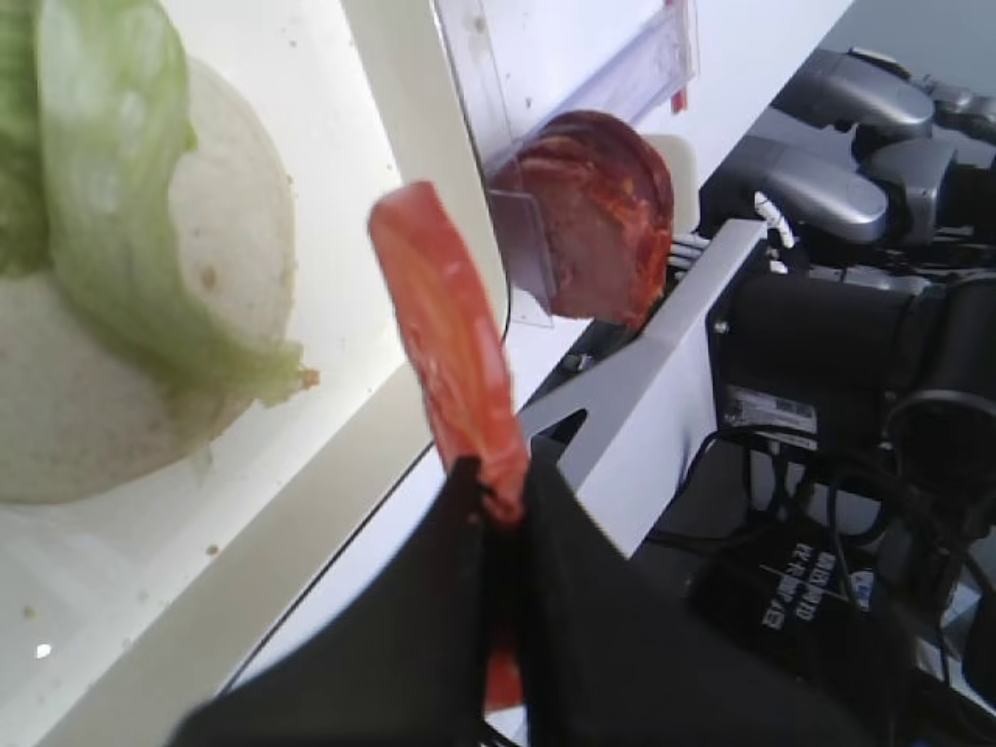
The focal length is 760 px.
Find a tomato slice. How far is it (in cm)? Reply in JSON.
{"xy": [453, 350], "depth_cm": 10.7}
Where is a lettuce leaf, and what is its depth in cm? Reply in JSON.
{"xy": [109, 187], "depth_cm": 13.5}
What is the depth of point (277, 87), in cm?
19.0
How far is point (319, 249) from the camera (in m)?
0.212
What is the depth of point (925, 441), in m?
0.379
